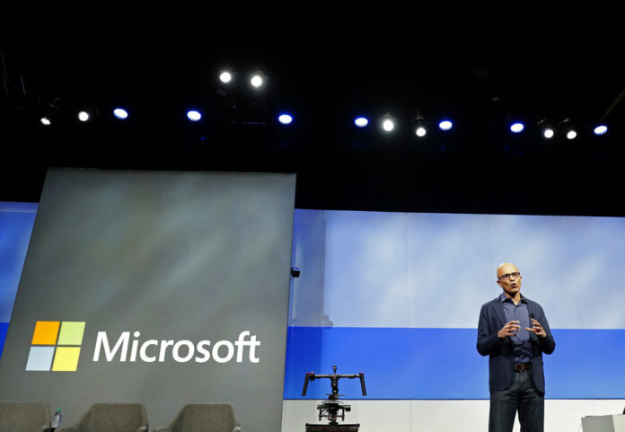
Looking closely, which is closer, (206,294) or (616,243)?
(206,294)

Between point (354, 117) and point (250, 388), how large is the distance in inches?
120

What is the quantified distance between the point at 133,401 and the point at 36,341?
3.99 feet

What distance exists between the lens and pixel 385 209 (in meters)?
6.92

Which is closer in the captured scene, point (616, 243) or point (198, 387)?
point (198, 387)

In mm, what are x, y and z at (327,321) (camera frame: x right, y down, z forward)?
(184, 1315, 6348)

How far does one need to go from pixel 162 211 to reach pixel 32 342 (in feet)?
6.13

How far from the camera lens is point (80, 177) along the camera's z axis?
593cm

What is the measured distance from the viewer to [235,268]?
5574mm

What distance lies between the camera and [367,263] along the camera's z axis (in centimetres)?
667

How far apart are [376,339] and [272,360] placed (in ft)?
5.33

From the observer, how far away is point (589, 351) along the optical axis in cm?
627

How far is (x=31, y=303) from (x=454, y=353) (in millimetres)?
4832

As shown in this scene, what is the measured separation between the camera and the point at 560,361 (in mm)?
6188

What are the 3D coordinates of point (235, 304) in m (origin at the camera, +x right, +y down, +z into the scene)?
(-0.82, 0.93, 5.43)

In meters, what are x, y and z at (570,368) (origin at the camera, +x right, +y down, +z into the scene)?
(3.11, 1.84, 6.16)

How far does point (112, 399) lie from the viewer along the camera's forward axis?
16.6 feet

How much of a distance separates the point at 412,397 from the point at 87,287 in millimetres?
3885

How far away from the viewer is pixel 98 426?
14.3 feet

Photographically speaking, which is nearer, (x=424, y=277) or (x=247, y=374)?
(x=247, y=374)

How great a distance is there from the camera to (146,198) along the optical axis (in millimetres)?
5852
